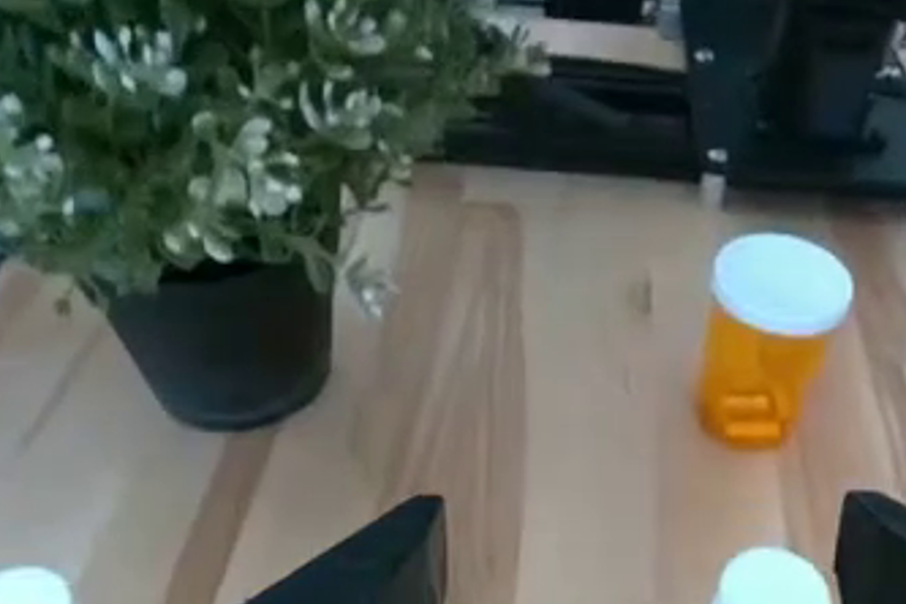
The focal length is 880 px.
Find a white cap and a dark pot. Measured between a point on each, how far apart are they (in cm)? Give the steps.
White cap: at (779, 281), depth ≈ 28.8 cm
Dark pot: at (229, 336), depth ≈ 27.6 cm
Difference in the image plane ≈ 17.6 cm
Depth difference = 28.8 - 27.6 = 1.2 cm
Total distance = sqrt(difference in the image plane^2 + depth difference^2) = sqrt(17.6^2 + 1.2^2) = 17.6 cm
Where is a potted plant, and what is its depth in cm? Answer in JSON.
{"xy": [131, 77], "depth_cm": 18.7}
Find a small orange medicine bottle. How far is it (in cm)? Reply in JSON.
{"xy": [774, 594], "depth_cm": 20.8}
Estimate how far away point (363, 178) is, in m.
0.228
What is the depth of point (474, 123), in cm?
43.9
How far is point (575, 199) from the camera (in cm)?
43.2
